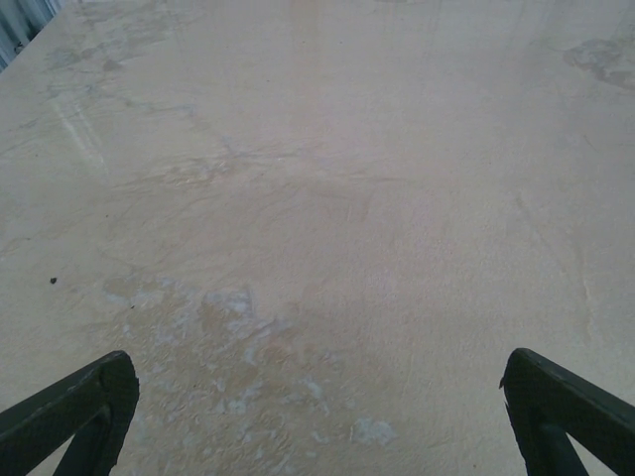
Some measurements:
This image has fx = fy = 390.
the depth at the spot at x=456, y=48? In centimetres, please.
31 cm.
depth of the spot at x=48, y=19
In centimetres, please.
39 cm.
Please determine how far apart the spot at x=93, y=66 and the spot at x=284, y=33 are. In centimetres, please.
16 cm.
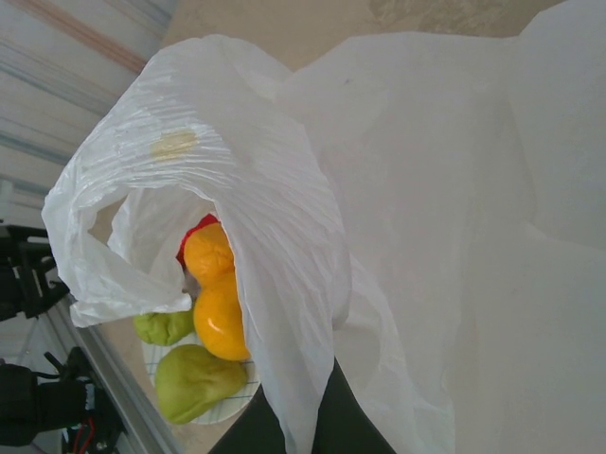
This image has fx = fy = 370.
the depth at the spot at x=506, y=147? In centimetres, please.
28 cm.
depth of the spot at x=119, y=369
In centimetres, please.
53 cm.
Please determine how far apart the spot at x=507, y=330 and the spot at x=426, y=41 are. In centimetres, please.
26 cm.
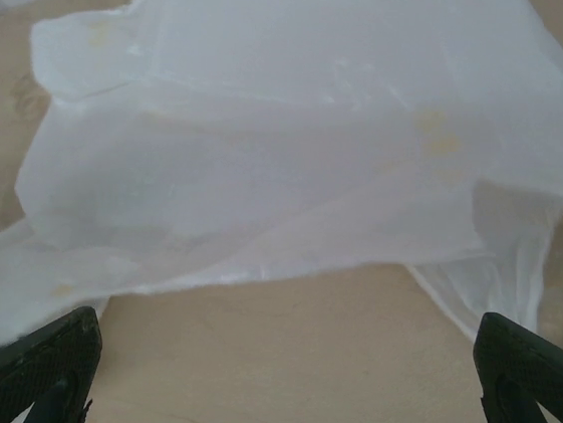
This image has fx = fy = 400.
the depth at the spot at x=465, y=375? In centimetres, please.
22 cm.
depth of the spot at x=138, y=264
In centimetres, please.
28 cm.
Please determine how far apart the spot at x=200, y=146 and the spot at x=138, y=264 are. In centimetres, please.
10 cm.
